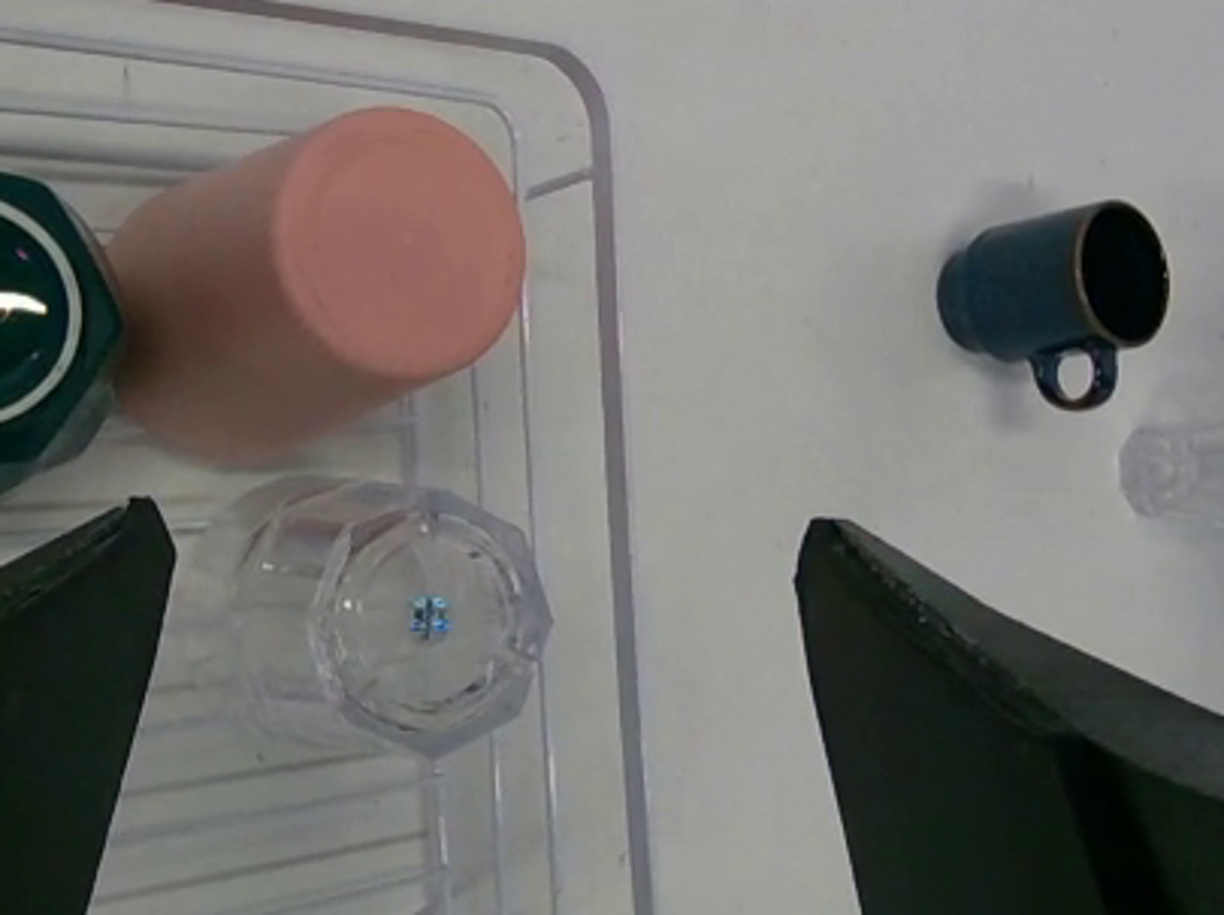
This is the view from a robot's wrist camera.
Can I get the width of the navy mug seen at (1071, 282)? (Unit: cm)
The span of the navy mug seen at (1071, 282) from edge to edge is 8 cm.
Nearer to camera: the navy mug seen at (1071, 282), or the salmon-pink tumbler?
When the navy mug seen at (1071, 282) and the salmon-pink tumbler are compared by distance to the camera, the closer is the salmon-pink tumbler.
